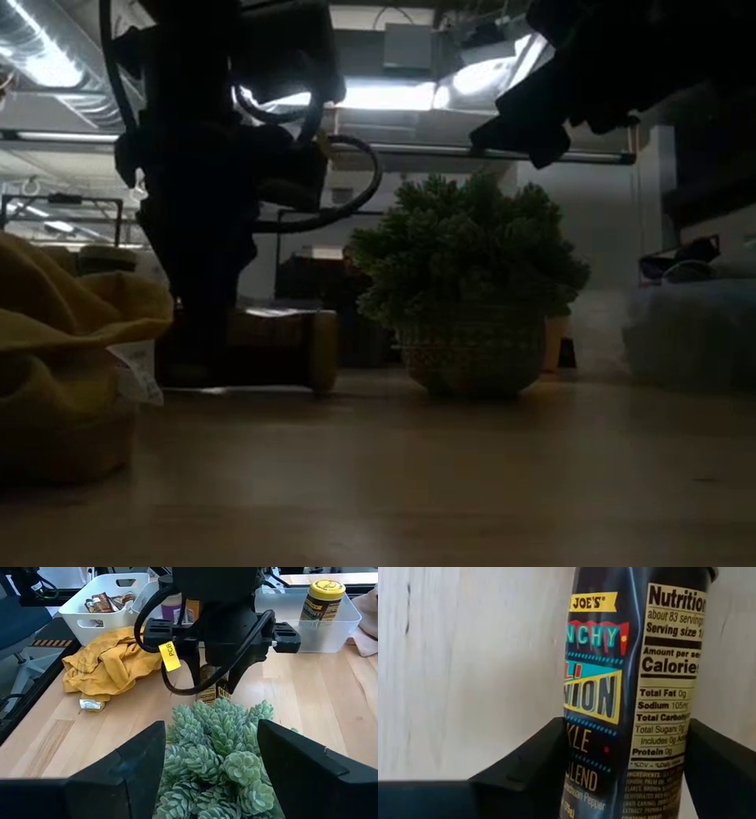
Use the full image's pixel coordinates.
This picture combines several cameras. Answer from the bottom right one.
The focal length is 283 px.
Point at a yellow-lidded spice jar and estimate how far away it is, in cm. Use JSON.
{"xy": [635, 672], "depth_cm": 7.9}
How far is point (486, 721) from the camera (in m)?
0.122
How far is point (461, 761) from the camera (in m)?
0.124
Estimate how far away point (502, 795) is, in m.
0.047
